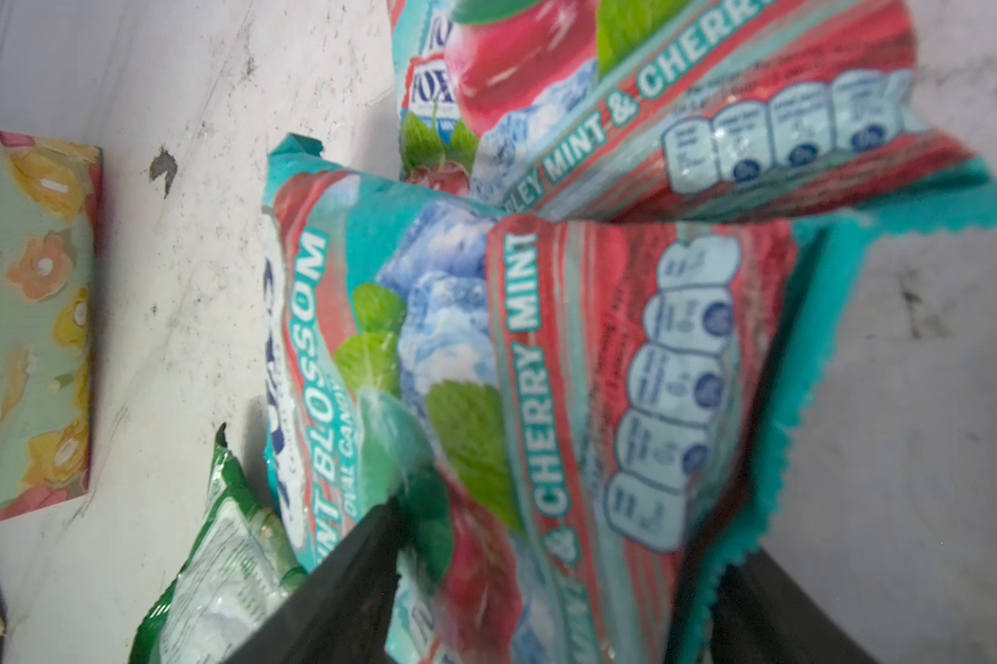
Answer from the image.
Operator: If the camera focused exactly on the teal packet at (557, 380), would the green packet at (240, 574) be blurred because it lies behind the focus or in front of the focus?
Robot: behind the focus
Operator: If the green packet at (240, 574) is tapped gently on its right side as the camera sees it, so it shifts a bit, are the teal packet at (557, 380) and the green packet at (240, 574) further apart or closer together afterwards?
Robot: further apart
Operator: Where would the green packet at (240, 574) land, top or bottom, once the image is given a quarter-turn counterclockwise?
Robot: bottom
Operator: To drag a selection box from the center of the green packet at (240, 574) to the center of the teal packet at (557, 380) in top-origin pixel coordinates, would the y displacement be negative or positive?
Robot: negative
